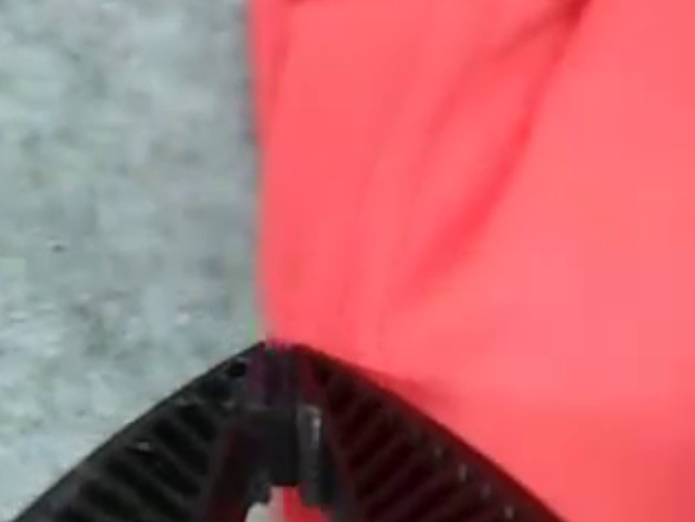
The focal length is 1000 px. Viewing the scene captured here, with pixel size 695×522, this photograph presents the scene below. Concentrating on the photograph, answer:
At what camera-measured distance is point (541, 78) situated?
0.10 m

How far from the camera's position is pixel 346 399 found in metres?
0.11

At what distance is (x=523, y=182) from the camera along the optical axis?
10.4cm

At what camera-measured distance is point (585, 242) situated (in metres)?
0.11

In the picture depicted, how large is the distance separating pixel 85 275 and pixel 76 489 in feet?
0.10

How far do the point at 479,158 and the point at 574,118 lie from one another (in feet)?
0.03

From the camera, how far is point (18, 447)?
13.7 cm

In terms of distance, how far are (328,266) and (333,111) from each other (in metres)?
0.02

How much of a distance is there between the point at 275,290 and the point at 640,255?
0.133ft

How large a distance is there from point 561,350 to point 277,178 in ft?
0.12

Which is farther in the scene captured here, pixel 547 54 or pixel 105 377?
pixel 105 377

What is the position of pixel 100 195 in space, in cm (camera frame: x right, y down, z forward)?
(-2.8, -0.7, 11.6)

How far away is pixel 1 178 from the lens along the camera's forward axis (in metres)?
0.12

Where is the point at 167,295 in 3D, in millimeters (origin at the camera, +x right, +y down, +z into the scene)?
(-22, 4, 122)

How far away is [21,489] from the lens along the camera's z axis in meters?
0.14

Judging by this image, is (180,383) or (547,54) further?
(180,383)

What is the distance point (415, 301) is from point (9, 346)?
53 millimetres

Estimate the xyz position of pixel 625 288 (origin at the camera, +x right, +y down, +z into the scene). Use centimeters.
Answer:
(3.0, 0.3, 10.8)

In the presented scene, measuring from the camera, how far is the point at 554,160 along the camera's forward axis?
0.337 feet

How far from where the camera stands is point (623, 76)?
0.322ft
